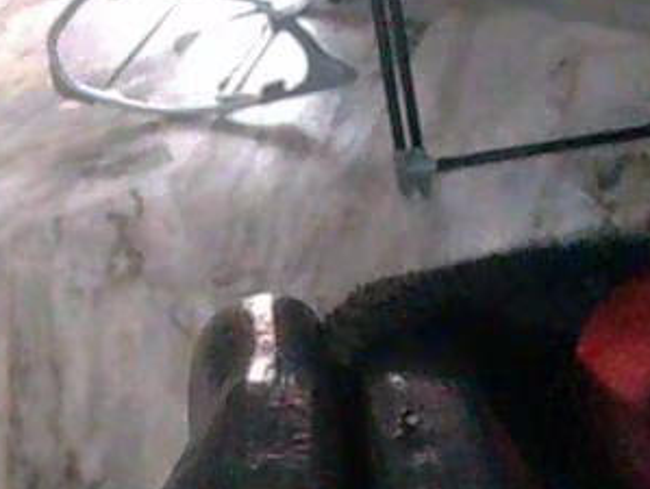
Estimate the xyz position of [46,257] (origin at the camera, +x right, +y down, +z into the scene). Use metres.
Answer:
(-0.431, 0.021, 1.356)

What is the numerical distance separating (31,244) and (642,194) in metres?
0.905

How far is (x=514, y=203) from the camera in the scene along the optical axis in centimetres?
121.2

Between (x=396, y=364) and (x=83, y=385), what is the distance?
109.3 centimetres

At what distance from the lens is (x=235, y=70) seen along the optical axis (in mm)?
1666

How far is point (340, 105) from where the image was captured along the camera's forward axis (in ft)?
4.910

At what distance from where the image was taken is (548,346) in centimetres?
9.7

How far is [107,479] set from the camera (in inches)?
39.28

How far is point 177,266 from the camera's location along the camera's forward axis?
126.6 cm

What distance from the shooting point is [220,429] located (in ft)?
0.230

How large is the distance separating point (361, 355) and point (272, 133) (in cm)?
140.4

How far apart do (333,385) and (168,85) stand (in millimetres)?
1670

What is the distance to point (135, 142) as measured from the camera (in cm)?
155.7

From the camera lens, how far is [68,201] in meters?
1.462

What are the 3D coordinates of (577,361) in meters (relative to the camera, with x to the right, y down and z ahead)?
(0.028, 0.013, 0.098)

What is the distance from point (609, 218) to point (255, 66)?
765mm

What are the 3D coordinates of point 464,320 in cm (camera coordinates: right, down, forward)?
(1.5, 0.8, 9.4)
